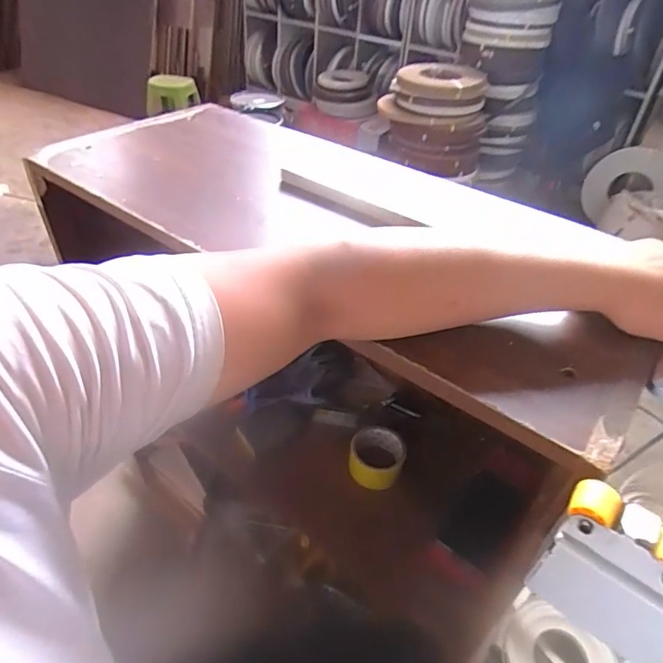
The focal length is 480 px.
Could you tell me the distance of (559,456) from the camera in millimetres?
346

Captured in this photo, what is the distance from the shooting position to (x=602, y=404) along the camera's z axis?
0.37 metres

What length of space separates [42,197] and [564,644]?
131.2 cm

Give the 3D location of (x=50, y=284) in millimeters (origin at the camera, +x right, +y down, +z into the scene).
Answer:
(-144, -24, 246)

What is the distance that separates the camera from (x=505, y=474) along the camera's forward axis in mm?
752

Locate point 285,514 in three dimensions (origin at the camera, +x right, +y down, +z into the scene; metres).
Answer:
(-0.076, 0.304, 0.799)

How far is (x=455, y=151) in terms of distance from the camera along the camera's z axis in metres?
2.29

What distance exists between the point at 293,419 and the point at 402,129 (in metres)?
1.86

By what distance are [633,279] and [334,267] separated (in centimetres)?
23.7

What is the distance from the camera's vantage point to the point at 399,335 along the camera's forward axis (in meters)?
0.41

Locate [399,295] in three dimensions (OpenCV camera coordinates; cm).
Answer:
(5.1, -2.7, 36.0)

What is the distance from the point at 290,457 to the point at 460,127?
1961mm

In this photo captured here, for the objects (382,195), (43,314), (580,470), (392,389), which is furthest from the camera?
(392,389)

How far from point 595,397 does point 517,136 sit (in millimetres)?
2579

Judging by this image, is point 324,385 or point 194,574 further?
point 324,385

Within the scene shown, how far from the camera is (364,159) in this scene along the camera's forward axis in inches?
28.80

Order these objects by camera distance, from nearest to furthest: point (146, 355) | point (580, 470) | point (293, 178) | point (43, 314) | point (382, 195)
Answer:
point (43, 314) < point (146, 355) < point (580, 470) < point (293, 178) < point (382, 195)

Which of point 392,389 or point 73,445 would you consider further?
point 392,389

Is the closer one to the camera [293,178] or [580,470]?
[580,470]

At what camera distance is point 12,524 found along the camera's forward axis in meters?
0.22

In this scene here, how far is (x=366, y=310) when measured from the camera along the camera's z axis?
36.7cm

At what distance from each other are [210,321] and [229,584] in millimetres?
620

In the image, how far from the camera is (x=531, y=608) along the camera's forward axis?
3.475 ft
